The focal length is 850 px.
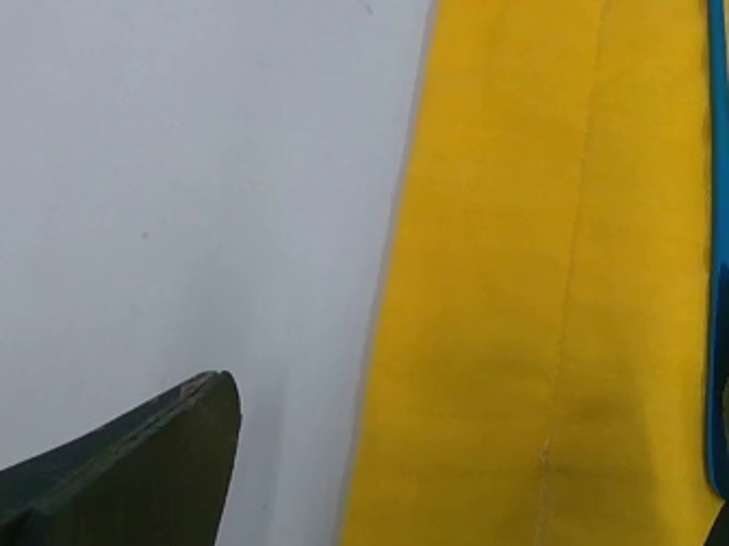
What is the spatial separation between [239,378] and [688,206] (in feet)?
0.36

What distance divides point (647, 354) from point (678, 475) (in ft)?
0.09

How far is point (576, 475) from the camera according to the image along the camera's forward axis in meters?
0.17

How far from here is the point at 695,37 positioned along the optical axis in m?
0.21

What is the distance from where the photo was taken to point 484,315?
0.625 feet

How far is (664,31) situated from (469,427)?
0.12 m

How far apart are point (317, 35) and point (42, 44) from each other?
0.255 ft

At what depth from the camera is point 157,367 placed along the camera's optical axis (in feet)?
0.66

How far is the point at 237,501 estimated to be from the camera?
0.18 meters

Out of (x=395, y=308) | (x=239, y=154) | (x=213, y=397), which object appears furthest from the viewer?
(x=239, y=154)

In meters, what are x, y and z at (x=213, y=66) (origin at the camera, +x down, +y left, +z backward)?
(-0.056, 0.040, -0.235)

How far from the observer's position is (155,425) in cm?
12.0

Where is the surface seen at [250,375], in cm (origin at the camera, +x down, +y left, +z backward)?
(2.3, 2.5, -19.5)

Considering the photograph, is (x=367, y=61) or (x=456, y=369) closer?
(x=456, y=369)

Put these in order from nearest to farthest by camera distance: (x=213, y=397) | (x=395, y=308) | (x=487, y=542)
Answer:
(x=213, y=397) → (x=487, y=542) → (x=395, y=308)

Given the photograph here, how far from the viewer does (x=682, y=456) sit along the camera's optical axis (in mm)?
170

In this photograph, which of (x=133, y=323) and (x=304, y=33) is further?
(x=304, y=33)

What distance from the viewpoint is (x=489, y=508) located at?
173 mm

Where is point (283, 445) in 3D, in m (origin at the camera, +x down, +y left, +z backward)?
(0.037, 0.017, -0.187)

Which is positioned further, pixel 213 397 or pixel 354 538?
pixel 354 538

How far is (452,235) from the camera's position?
200 mm

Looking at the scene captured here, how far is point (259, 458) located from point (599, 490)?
0.07 m

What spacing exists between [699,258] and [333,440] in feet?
0.30
